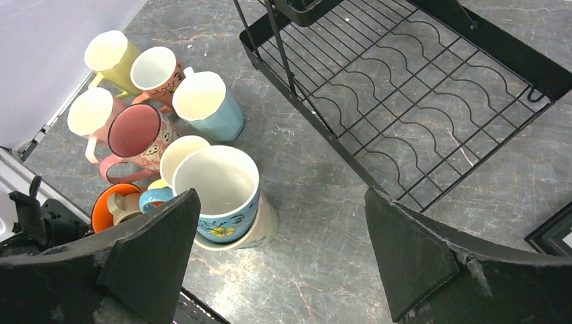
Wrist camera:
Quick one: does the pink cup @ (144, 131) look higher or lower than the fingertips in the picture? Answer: In the picture, the pink cup @ (144, 131) appears higher than the fingertips.
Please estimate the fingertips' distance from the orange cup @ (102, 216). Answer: The gap from the gripper tips to the orange cup @ (102, 216) is around 39.9 centimetres.
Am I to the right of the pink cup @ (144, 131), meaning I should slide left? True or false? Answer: True.
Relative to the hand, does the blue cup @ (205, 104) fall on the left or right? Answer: Horizontally, the blue cup @ (205, 104) is offset from the gripper to the left.
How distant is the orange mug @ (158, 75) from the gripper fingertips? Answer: The distance from the fingertips to the orange mug @ (158, 75) is 41.4 centimetres.
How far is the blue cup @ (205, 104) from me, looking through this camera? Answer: The distance between the lens and the blue cup @ (205, 104) is 41.8 centimetres.
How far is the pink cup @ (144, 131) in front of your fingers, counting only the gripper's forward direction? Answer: To be level with the pink cup @ (144, 131), the gripper must still advance 21.6 centimetres.
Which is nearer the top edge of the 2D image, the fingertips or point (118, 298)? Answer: The fingertips are closer to the top edge than point (118, 298).
